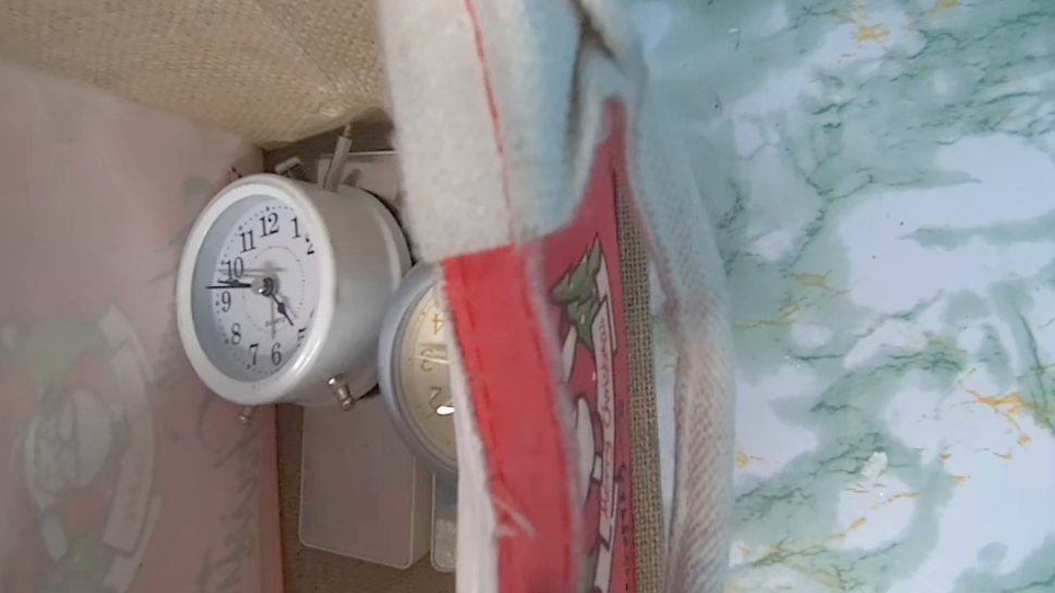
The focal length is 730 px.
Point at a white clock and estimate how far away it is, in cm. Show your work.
Location: (295, 253)
Edge pixels: (179, 277), (383, 311)
Span in the image = √((383 − 179)² + (311 − 277)²) = 207 px
Physical span ≈ 7.6 cm
Depth = focal length × physical span / span in the image = 730 × 7.6 / 207 = 26.8 cm
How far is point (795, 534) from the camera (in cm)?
29.0
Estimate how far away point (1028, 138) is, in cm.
28.0
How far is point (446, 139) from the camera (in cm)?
8.4
